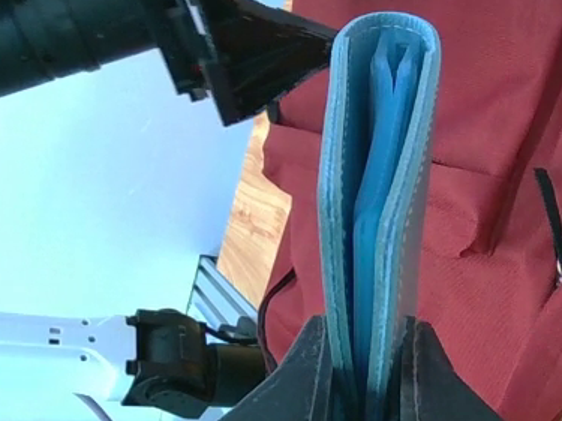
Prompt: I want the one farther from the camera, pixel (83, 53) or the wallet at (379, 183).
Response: pixel (83, 53)

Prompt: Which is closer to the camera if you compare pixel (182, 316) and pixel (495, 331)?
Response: pixel (495, 331)

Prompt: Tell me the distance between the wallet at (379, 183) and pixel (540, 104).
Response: approximately 21.9 centimetres

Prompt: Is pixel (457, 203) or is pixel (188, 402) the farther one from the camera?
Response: pixel (188, 402)

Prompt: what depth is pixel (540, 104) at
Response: approximately 29.7 centimetres

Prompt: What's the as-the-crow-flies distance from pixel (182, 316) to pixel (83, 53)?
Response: approximately 33.3 centimetres

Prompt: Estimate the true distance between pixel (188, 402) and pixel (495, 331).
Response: approximately 34.8 centimetres

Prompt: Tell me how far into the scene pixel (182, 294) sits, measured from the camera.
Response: approximately 94.1 centimetres

